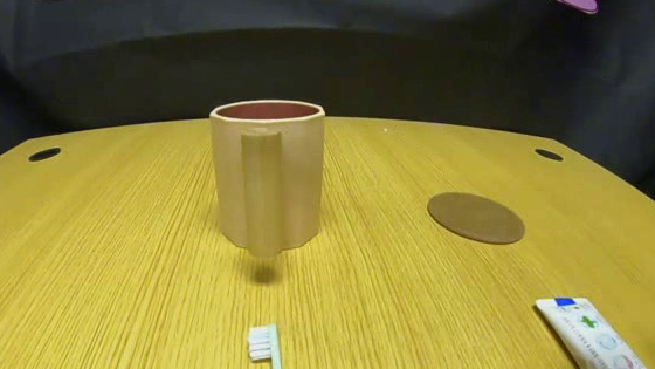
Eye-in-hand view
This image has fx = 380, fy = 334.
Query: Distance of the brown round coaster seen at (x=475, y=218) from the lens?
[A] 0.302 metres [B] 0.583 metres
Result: [A] 0.302 metres
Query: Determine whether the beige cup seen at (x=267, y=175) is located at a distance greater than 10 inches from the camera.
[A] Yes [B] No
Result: [B] No
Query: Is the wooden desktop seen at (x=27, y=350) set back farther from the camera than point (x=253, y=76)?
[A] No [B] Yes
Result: [A] No
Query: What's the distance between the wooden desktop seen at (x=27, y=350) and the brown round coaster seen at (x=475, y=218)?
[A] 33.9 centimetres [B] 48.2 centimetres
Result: [A] 33.9 centimetres
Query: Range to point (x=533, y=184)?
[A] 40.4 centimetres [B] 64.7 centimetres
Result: [A] 40.4 centimetres
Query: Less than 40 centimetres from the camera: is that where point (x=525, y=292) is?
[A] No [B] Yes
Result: [B] Yes
